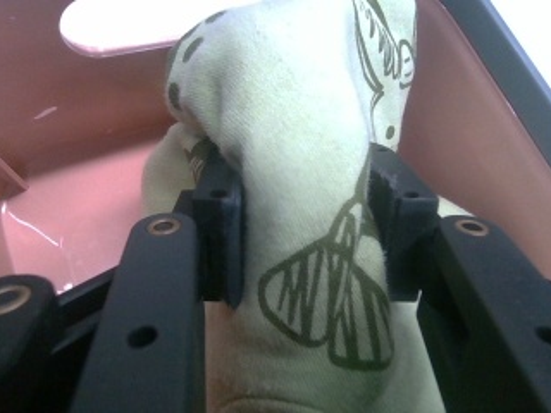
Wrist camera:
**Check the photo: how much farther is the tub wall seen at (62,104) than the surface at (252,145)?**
5.3 cm.

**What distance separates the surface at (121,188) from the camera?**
16.1 cm.

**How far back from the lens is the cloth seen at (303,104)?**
8.6 cm.

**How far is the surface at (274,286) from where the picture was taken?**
8.3 cm.

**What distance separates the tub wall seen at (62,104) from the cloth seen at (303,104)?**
10.0 cm.

